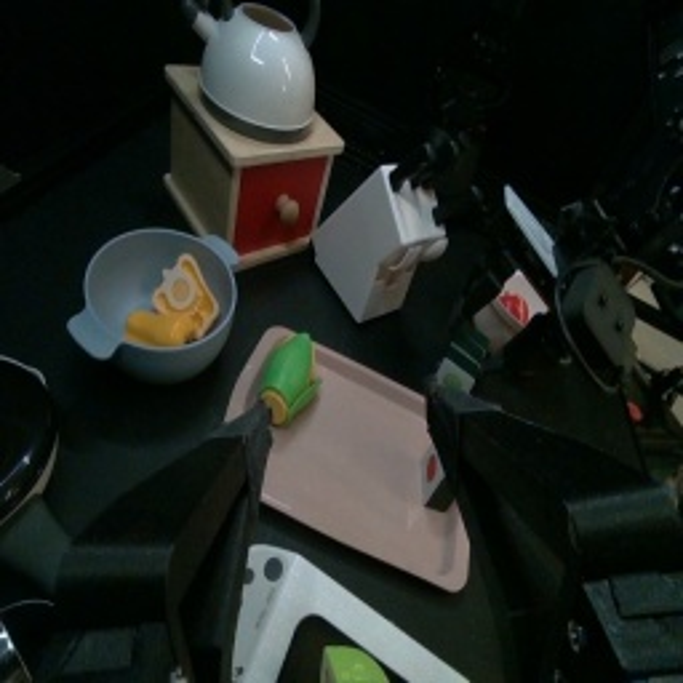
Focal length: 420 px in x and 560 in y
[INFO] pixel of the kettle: column 260, row 76
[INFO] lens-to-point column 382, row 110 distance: 33.2 in
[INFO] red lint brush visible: 0
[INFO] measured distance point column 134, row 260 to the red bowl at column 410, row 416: No red bowl in this image
